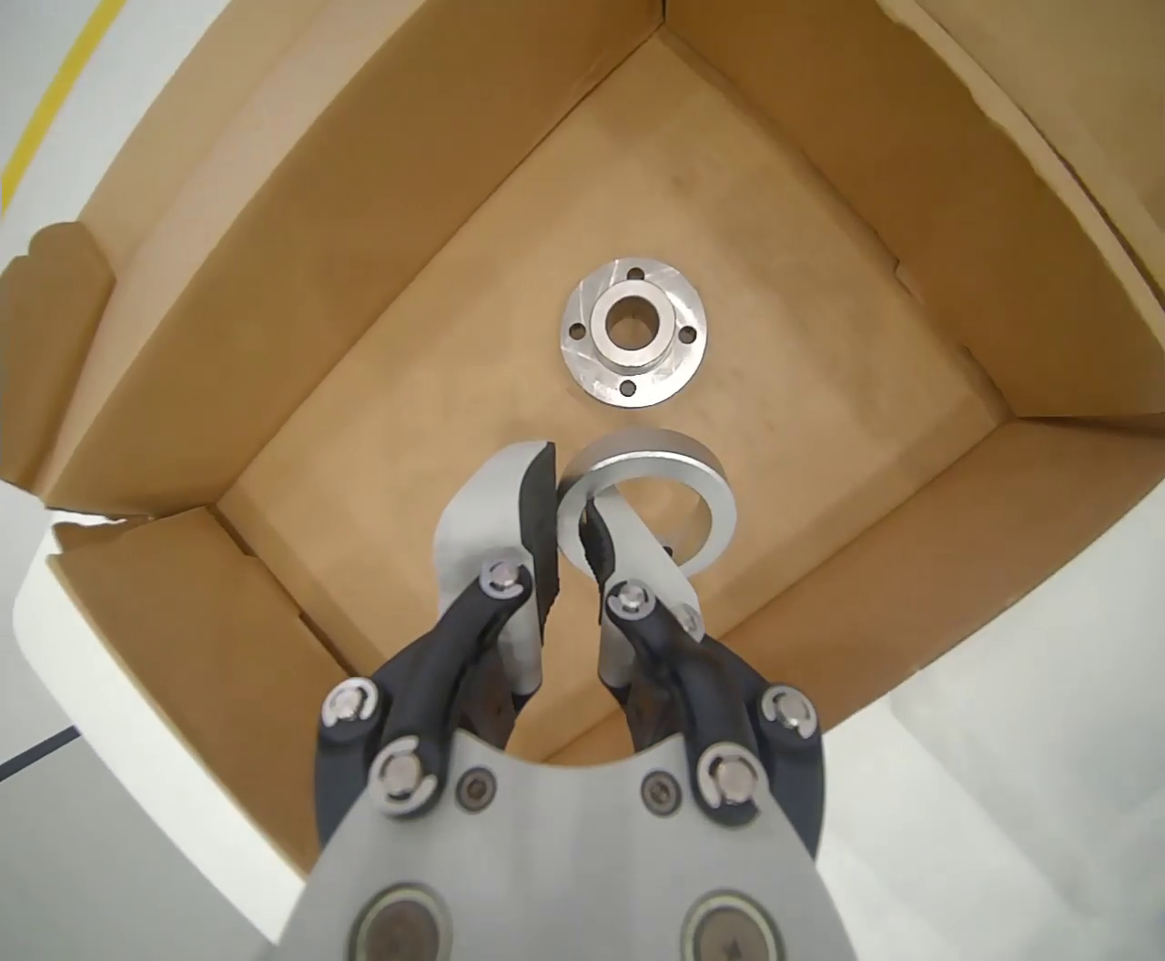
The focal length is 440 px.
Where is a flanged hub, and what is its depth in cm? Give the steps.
Pixel: (660, 359)
Opposite edges: (569, 369), (699, 295)
Span in the image = √((699 - 569)² + (369 - 295)²) = 150 px
True span ≈ 5.6 cm
Depth = focal length × true span / span in the image = 440 × 5.6 / 150 = 16.4 cm
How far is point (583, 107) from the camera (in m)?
0.165
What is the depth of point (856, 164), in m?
0.137
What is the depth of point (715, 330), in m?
0.167
